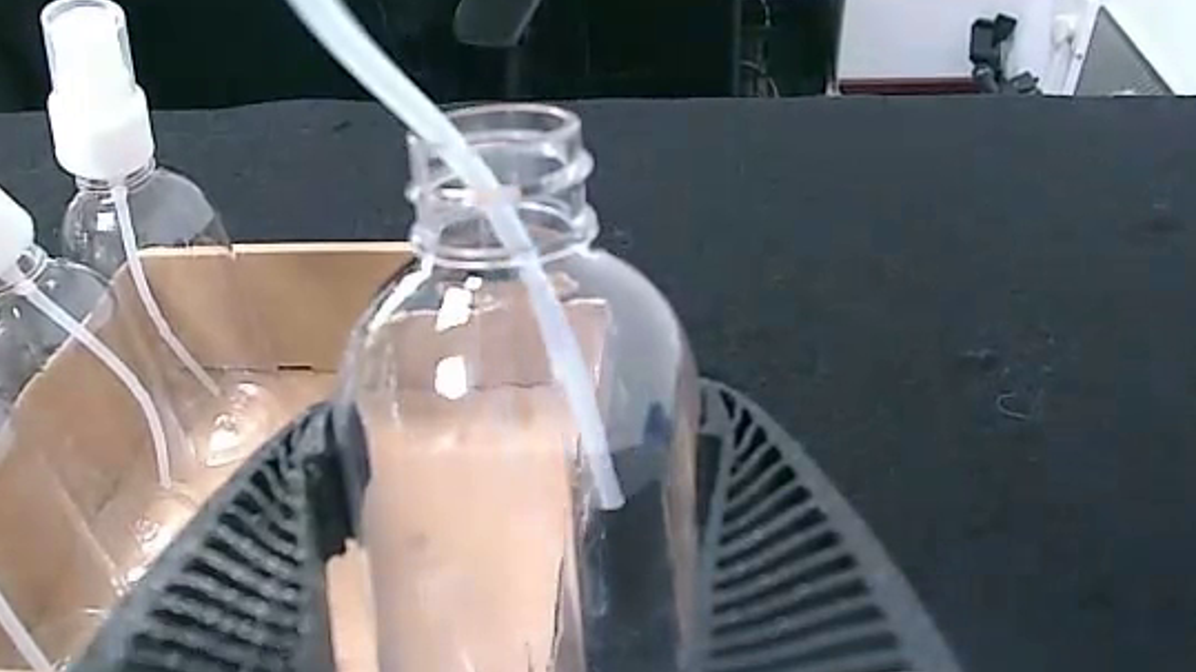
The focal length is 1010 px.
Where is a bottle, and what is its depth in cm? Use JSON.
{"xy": [533, 608], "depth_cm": 11.6}
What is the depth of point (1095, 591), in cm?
24.8
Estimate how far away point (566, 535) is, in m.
0.114
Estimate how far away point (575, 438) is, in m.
0.113
